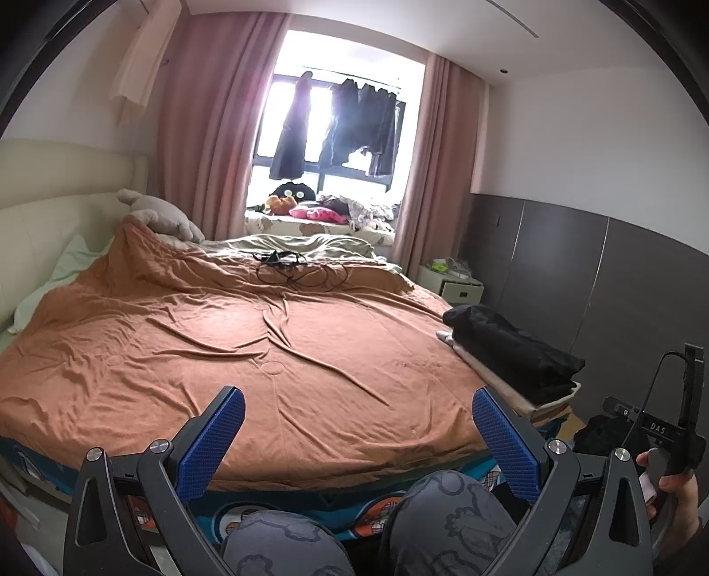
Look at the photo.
Q1. Does pixel [472, 293] appear deeper in the image than pixel [254, 307]?
A1. yep

Q2. What's the distance to pixel [224, 124] from the camera position?
A2. 1.35 m

Q3. Depth estimate for pixel [142, 204], please.
A3. 0.94 m

Q4. Checking: how far is pixel [343, 205] from my camera right now?
A4. 2.07 m

Q5. Pick the farther one: pixel [471, 292] or pixel [223, 246].
A5. pixel [471, 292]

Q6. how far is pixel [254, 307] from pixel [471, 292] in real life
A6. 1.62 m

